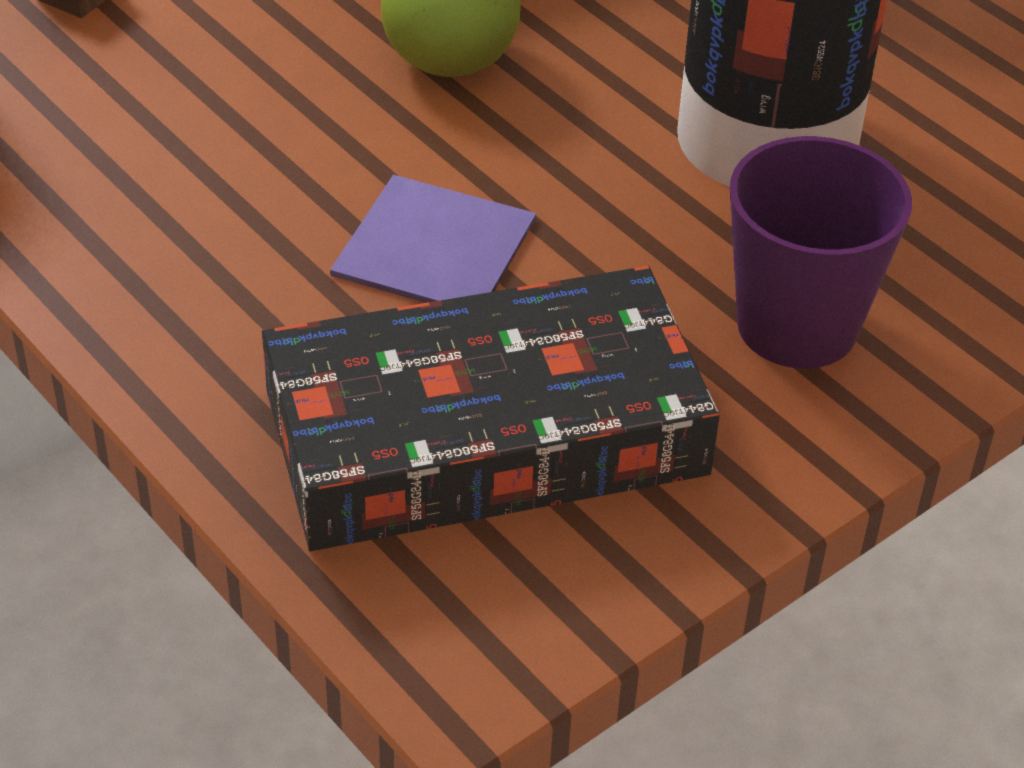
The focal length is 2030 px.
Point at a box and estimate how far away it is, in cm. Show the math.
Position in the image: (485, 406)
Endpoints: (280, 442), (694, 363)
Span in pixels = √((694 − 280)² + (442 − 363)²) = 421 px
Actual span ≈ 17.0 cm
Distance = focal length × actual span ÷ span in pixels = 2030 × 17.0 ÷ 421 = 82.0 cm
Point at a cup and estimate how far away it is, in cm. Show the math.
Position in the image: (819, 211)
Endpoints: (821, 137), (821, 366)
Span in pixels = 366 − 137 = 229 px
Actual span ≈ 9.8 cm
Distance = focal length × actual span ÷ span in pixels = 2030 × 9.8 ÷ 229 = 86.9 cm
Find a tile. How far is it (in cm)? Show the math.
Position in the image: (432, 243)
Endpoints: (359, 225), (508, 265)
Span in pixels = √((508 − 359)² + (265 − 225)²) = 154 px
Actual span ≈ 7.3 cm
Distance = focal length × actual span ÷ span in pixels = 2030 × 7.3 ÷ 154 = 96.2 cm
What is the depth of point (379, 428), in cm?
79.4
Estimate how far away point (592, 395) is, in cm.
81.0
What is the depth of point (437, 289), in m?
0.900
